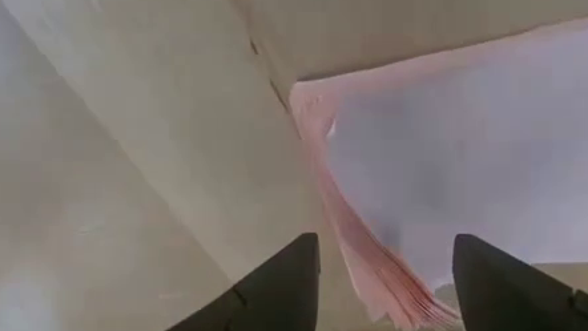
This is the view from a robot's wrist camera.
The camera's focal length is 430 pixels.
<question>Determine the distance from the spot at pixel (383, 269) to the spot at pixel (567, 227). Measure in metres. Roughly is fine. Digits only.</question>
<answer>0.06</answer>
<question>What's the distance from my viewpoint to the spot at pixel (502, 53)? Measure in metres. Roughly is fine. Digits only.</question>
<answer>0.09</answer>
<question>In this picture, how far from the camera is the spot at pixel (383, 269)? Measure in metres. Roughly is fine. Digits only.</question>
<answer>0.13</answer>
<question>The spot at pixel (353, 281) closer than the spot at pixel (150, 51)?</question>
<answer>no</answer>
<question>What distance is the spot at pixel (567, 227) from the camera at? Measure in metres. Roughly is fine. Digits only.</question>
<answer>0.12</answer>
